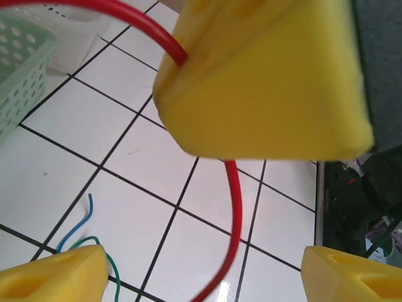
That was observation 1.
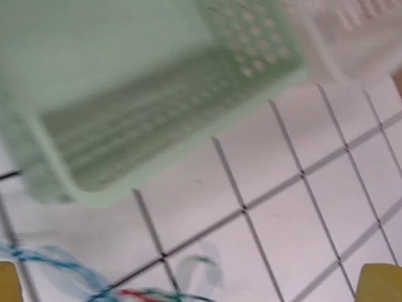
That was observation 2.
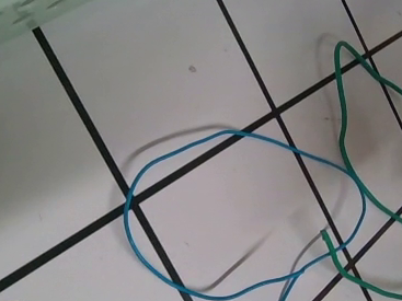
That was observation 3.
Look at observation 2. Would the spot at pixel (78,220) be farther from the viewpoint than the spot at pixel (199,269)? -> No.
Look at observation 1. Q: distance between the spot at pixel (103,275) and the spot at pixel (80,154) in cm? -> About 24.5 centimetres.
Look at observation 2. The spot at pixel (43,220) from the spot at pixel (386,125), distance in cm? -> About 49.5 centimetres.
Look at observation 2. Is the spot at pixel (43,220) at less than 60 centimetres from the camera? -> Yes.
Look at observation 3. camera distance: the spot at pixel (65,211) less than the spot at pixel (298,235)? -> Yes.
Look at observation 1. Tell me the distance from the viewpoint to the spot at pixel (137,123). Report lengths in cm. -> About 36.8 centimetres.
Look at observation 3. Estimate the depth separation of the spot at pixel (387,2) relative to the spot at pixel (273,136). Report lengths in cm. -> About 8.0 centimetres.
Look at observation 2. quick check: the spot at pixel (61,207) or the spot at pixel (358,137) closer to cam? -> The spot at pixel (61,207).
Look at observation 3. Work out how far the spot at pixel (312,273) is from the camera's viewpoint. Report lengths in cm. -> About 23.6 centimetres.
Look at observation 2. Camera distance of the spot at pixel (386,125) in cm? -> About 60.5 centimetres.
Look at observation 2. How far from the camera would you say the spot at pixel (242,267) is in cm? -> About 38.1 centimetres.
